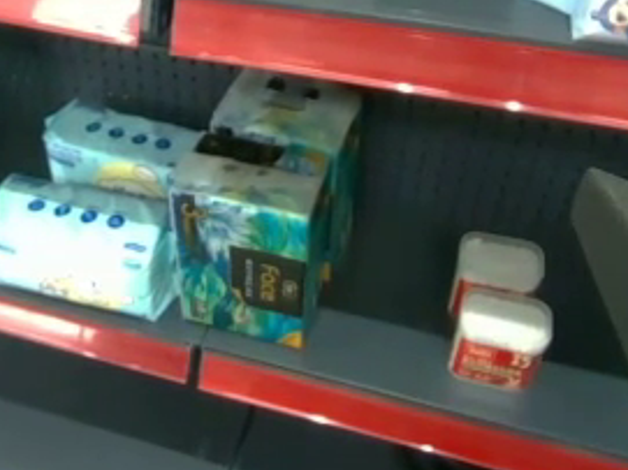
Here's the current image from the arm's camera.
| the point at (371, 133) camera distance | 0.864m |
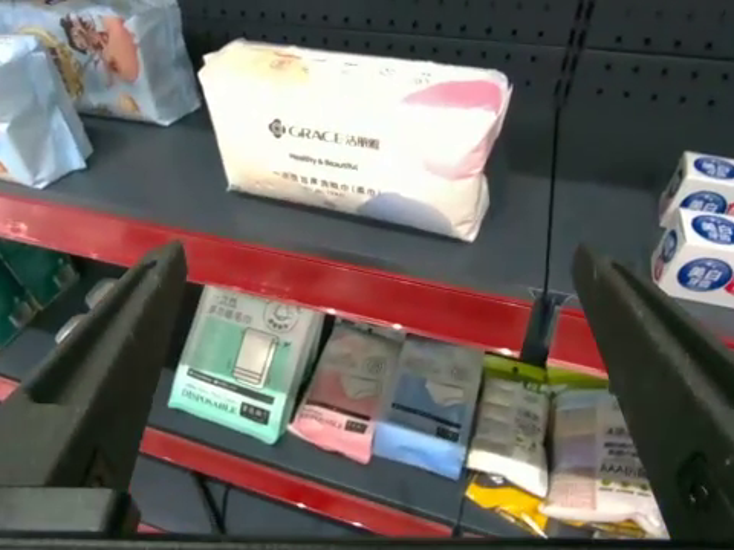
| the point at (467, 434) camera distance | 0.664m |
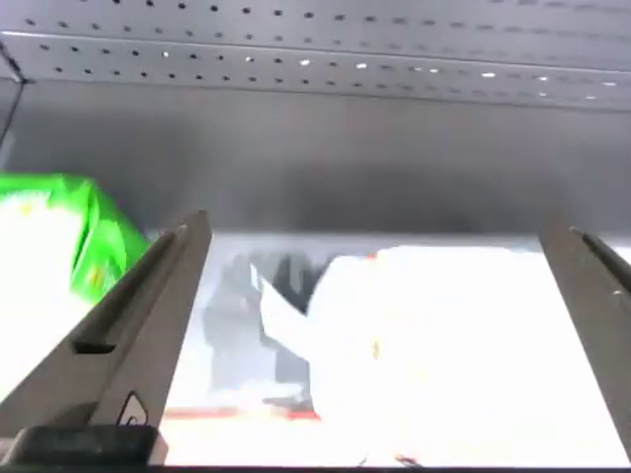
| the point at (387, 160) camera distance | 0.398m |
